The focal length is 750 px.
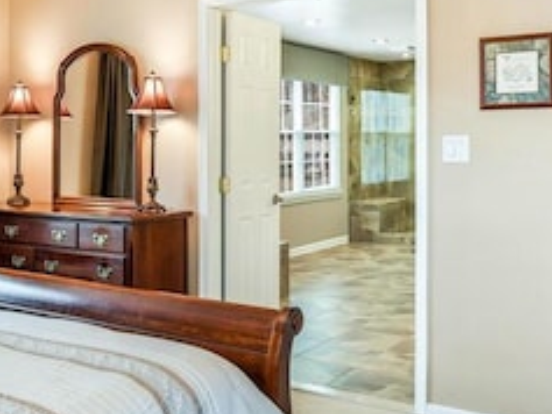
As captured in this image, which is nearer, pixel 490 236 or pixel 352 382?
pixel 490 236

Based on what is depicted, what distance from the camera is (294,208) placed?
845cm

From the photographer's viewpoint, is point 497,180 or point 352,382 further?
point 352,382

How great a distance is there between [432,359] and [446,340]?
113mm

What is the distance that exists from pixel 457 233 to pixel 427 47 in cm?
87

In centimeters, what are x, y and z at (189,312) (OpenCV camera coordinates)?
(-26, 32, 229)

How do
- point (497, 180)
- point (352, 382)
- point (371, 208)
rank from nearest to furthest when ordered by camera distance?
point (497, 180) < point (352, 382) < point (371, 208)

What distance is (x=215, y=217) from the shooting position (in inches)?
169

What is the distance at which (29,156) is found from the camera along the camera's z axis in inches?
196

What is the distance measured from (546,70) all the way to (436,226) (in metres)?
0.84

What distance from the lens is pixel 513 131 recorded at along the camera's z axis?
3.33m

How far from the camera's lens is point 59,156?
4743 mm

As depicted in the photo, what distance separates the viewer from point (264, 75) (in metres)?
4.66

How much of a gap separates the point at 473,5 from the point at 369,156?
6.55 m

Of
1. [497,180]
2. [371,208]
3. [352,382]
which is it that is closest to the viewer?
[497,180]

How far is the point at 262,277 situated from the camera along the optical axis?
185 inches

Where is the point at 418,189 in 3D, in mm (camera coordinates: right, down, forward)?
(672, -90, 3627)

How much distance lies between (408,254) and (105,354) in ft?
22.8

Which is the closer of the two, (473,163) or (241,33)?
(473,163)

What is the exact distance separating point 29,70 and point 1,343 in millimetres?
3192

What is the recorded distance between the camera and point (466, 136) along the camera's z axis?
11.3 ft

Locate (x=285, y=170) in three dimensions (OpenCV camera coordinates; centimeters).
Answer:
(9, -42, 848)

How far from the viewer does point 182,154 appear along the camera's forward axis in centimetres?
431
